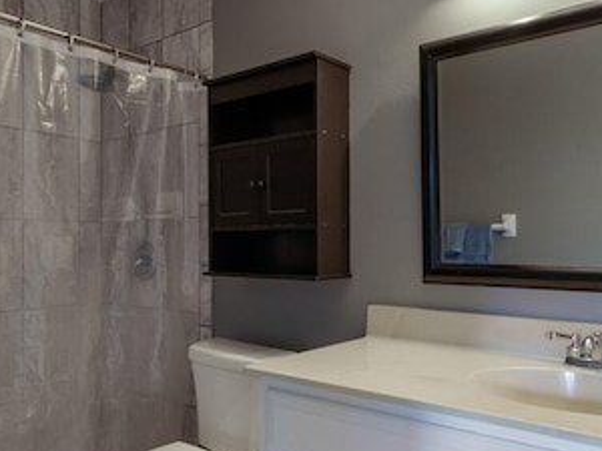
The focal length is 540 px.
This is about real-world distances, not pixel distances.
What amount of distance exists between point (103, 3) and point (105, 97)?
755 mm

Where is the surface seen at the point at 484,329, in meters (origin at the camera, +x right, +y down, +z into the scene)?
(0.50, 0.28, 1.40)

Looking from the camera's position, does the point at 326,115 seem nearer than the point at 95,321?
Yes

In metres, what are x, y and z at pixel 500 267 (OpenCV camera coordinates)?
(0.55, 0.11, 1.41)

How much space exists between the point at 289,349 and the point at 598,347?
40.3 inches

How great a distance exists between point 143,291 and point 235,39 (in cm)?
104

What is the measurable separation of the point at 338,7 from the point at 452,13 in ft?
1.39

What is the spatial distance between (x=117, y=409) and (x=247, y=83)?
53.1 inches

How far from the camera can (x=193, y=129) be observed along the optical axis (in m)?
2.18

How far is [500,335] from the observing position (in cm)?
137

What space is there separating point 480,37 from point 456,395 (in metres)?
0.97

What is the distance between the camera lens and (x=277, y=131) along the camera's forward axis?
1.97 meters

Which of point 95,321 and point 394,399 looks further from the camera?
point 95,321

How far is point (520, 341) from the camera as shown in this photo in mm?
1327

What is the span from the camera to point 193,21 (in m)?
2.28

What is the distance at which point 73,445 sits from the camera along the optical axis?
2095 mm

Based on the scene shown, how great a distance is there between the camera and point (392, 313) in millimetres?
1605

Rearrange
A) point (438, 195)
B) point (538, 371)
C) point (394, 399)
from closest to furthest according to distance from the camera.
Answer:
point (394, 399)
point (538, 371)
point (438, 195)

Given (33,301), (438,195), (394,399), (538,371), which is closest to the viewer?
(394,399)

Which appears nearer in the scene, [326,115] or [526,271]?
[526,271]

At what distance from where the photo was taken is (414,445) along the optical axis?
0.99 m

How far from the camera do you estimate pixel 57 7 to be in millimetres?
2512

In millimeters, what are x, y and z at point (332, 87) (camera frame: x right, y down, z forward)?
(107, -434, 1696)
